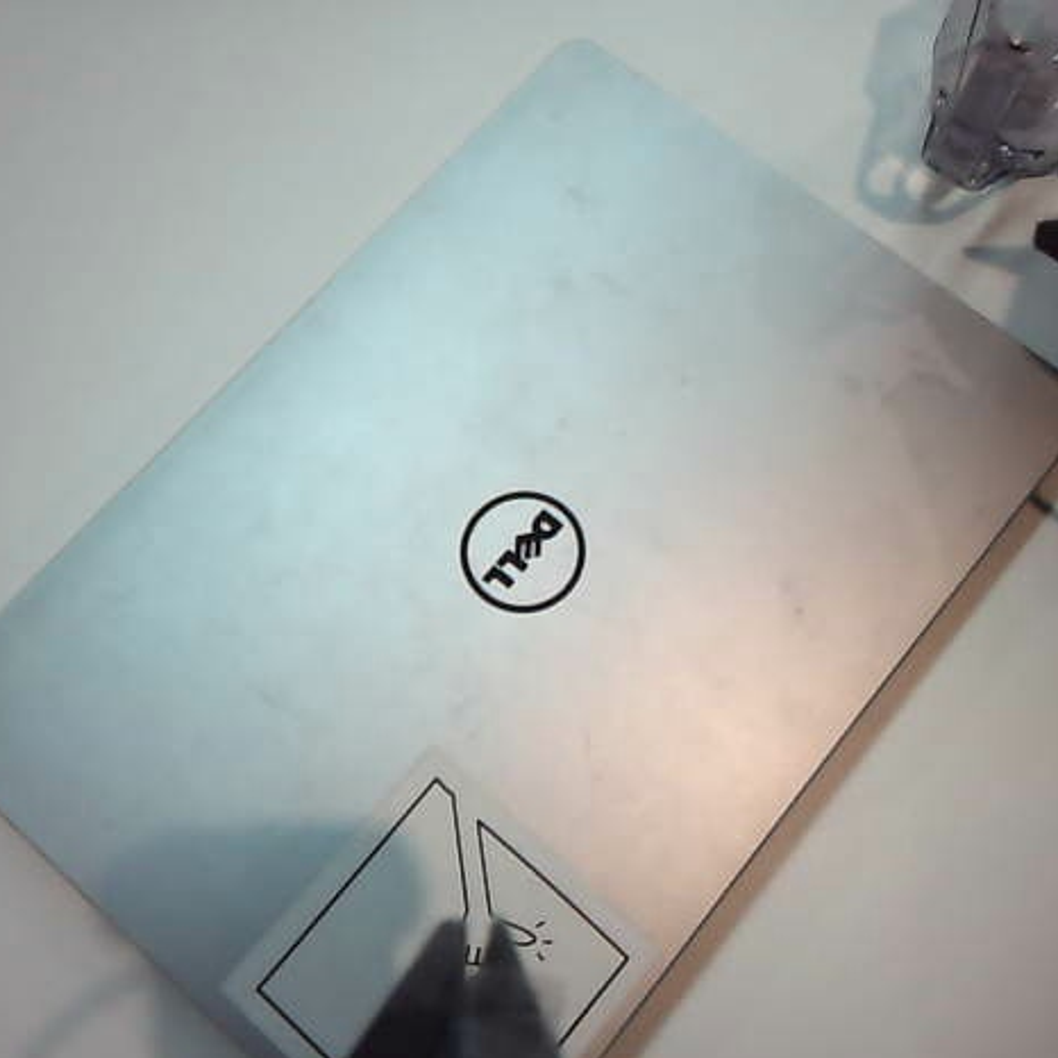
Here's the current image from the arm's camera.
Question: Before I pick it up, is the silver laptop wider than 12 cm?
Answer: Yes.

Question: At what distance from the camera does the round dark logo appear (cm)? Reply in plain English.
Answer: Along the camera's viewing axis, the round dark logo is 33.0 cm out.

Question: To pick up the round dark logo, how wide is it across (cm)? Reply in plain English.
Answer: The physical width of the round dark logo comes out to 3.9 cm.

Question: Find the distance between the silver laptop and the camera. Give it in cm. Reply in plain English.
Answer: The z-distance from the camera to the silver laptop is 32.4 cm.

